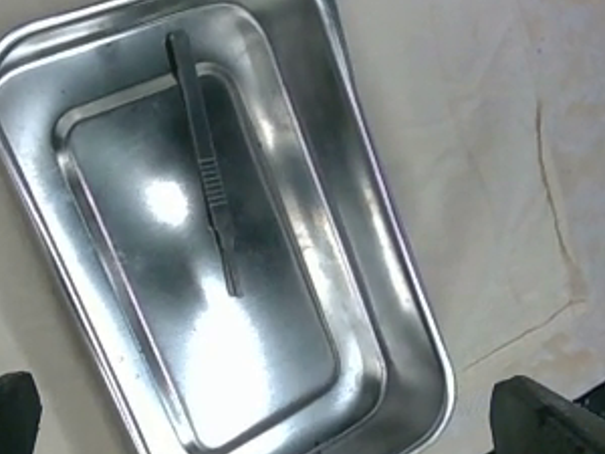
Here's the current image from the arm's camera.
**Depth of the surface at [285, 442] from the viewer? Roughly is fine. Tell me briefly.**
The depth is 15 in.

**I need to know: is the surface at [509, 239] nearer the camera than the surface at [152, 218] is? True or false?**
False.

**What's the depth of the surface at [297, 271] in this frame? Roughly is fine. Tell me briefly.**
The camera is 16 in from the surface at [297, 271].

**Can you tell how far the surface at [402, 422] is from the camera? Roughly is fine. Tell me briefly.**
That's 16 in.

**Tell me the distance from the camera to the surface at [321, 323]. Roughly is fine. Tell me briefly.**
I'd say 16 in.

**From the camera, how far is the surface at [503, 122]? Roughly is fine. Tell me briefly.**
Roughly 18 in from the viewpoint.

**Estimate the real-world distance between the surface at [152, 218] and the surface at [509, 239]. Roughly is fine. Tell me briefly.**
They're about 9 in apart.

